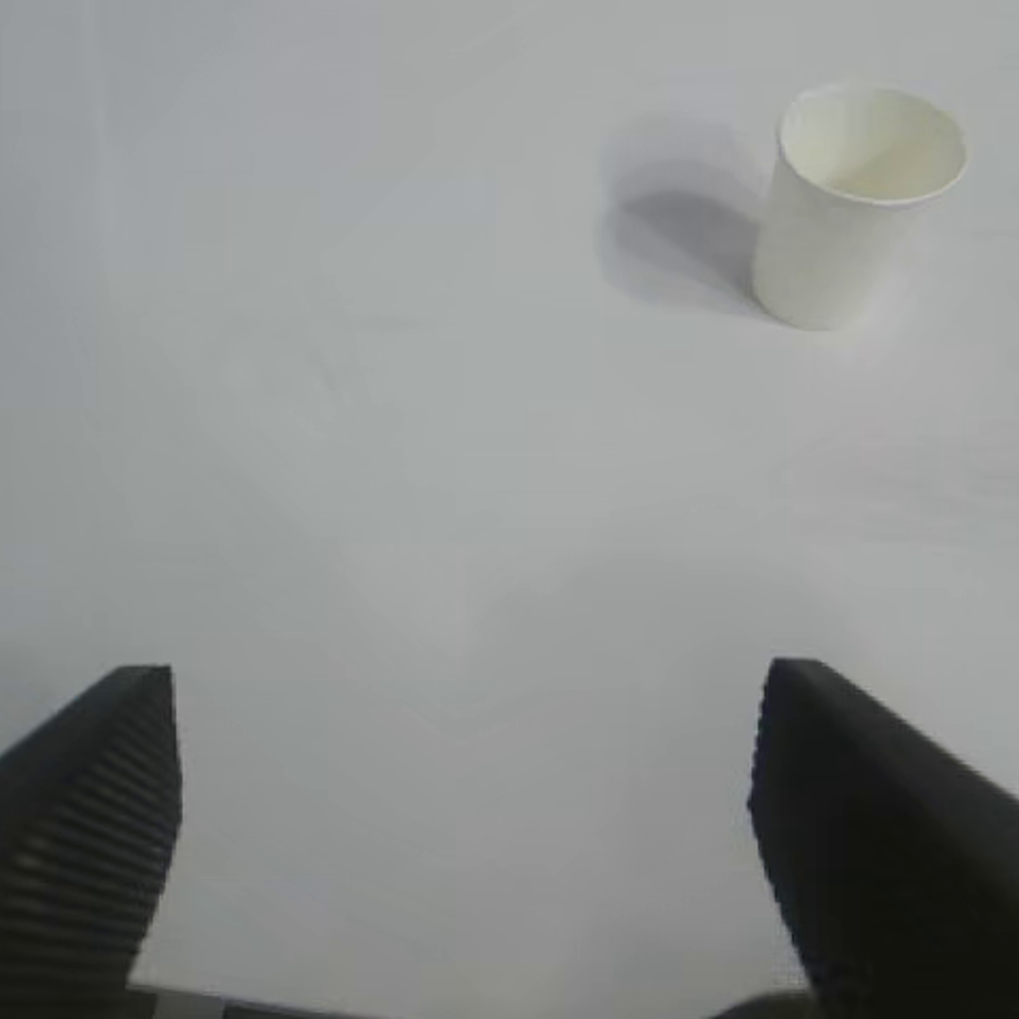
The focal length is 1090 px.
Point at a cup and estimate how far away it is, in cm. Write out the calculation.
Location: (869, 153)
Endpoints: (777, 155), (903, 245)
Size in the image = √((903 − 777)² + (245 − 155)²) = 155 px
True size ≈ 6.0 cm
Distance = focal length × true size / size in the image = 1090 × 6.0 / 155 = 42.2 cm
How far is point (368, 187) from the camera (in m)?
0.523
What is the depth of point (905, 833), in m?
0.088
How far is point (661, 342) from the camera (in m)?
0.475
